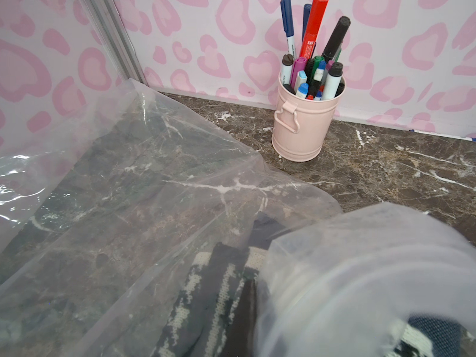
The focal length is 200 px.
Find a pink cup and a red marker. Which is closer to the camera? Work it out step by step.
Pink cup: pixel (303, 117), depth ≈ 27.0 cm
Red marker: pixel (315, 27), depth ≈ 21.8 cm
Comparison: 21.8 < 27.0
Closer: red marker
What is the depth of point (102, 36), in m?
0.37
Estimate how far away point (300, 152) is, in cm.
32.6
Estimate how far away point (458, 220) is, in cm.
29.3
